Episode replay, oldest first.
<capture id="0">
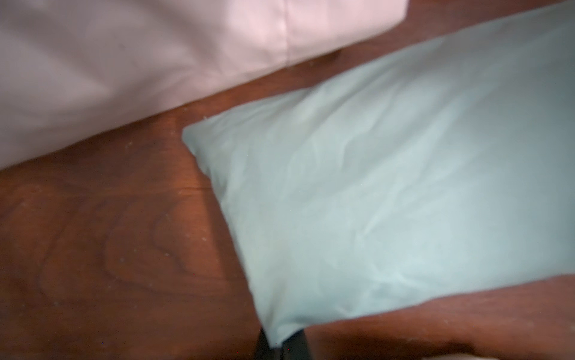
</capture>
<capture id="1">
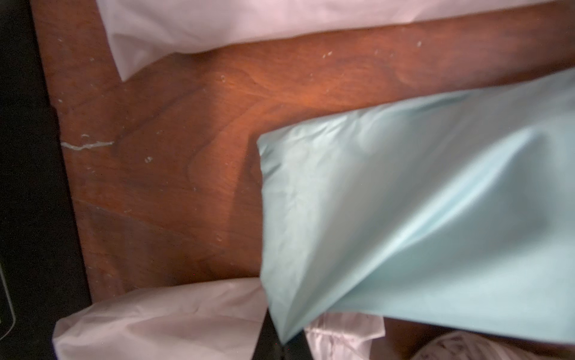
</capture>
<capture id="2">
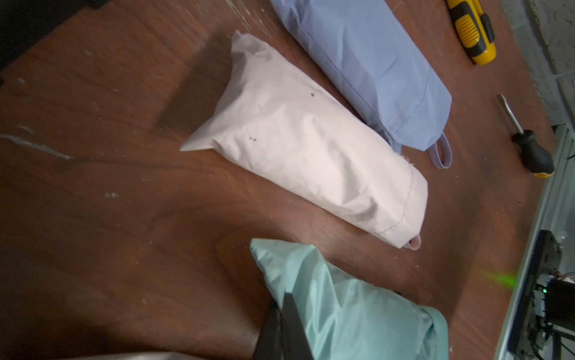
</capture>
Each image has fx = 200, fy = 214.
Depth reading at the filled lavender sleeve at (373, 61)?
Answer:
around 6 in
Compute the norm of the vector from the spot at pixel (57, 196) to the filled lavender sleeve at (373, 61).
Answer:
around 8 in
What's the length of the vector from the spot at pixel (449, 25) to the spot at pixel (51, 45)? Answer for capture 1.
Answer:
around 8 in
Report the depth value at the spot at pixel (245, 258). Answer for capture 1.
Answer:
around 5 in
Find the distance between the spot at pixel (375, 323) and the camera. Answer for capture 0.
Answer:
around 4 in
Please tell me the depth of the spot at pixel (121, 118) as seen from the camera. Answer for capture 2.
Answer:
around 5 in
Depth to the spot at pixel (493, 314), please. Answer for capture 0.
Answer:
around 4 in
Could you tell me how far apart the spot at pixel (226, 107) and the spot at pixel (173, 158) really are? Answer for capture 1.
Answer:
around 2 in
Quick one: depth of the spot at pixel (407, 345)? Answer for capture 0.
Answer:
around 4 in
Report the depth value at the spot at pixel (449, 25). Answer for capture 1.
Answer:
around 3 in
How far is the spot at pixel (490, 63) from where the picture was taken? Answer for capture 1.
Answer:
around 3 in
